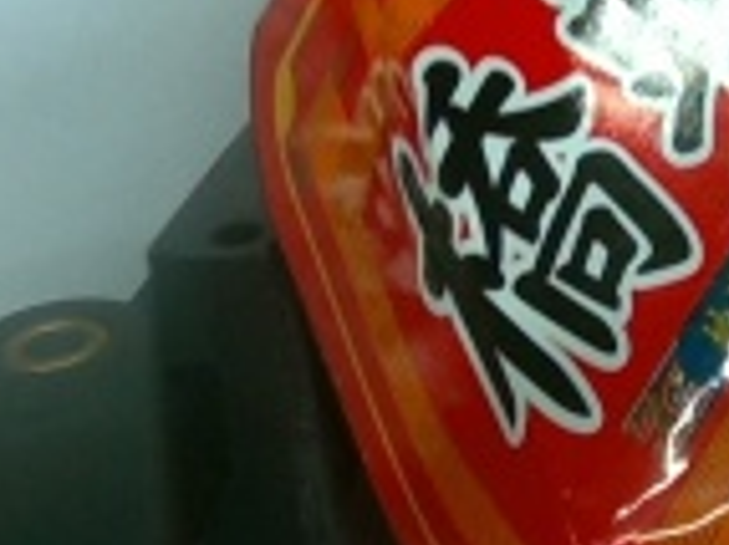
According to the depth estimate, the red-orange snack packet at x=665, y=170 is 11 centimetres from the camera.
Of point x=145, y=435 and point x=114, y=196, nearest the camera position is point x=145, y=435.
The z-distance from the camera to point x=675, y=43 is 11 centimetres.
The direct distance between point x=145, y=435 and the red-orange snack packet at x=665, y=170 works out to 6 centimetres.
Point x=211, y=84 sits 11 centimetres from the camera.
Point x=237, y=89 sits 11 centimetres from the camera.
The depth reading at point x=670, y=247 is 11 centimetres.
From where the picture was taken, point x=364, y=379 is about 9 centimetres away.
